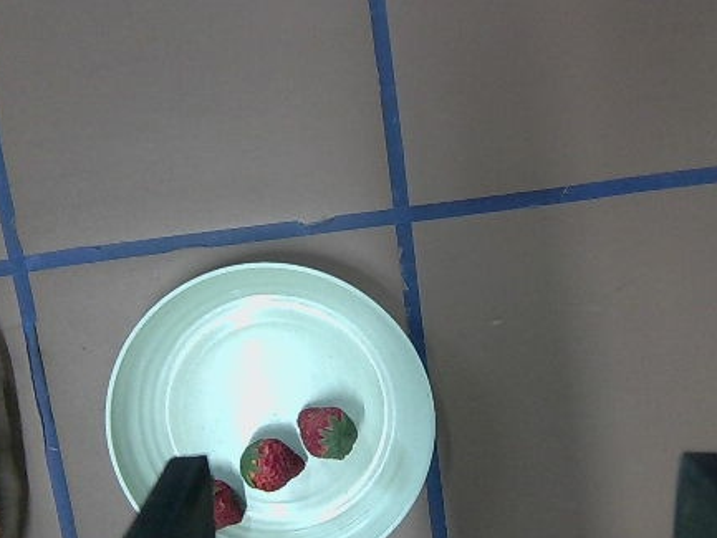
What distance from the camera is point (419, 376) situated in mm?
463

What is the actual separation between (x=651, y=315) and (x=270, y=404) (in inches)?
9.57

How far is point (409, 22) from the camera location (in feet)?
1.493

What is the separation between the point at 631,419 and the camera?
0.483 metres

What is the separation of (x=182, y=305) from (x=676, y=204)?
304 mm

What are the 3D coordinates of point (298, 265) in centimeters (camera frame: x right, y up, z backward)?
(-3.5, 0.2, -45.5)

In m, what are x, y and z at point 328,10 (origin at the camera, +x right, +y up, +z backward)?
(-0.017, 0.150, -0.456)

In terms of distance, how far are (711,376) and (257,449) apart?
0.940 ft

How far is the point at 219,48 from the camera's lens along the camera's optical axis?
46.1 centimetres

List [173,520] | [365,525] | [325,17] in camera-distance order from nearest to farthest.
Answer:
[173,520]
[325,17]
[365,525]

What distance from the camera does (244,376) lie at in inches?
19.01

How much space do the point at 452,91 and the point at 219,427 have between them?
25.1cm

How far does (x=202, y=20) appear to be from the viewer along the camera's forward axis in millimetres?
459

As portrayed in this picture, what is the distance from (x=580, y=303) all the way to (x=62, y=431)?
1.101 feet

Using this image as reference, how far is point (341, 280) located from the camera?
47.7 cm

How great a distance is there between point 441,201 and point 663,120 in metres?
0.140

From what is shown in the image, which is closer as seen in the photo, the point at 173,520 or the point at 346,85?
the point at 173,520

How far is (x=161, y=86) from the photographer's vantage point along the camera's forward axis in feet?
1.526

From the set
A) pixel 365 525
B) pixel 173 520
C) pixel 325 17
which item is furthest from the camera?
pixel 365 525

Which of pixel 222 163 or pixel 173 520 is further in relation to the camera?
pixel 222 163

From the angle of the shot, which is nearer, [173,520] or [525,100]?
[173,520]

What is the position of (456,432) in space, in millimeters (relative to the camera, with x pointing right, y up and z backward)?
(62, -104, -488)

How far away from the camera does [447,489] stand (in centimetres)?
49.4
